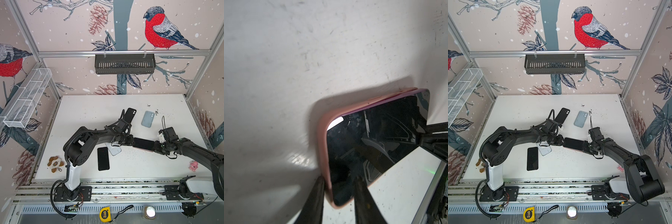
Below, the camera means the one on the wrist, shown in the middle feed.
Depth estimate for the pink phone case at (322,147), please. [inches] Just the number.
3
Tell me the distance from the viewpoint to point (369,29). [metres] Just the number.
0.10
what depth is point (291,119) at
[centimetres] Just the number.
8
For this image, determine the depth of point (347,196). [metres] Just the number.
0.10
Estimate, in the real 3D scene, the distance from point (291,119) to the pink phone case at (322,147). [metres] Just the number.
0.03
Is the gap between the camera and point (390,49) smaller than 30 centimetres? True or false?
true
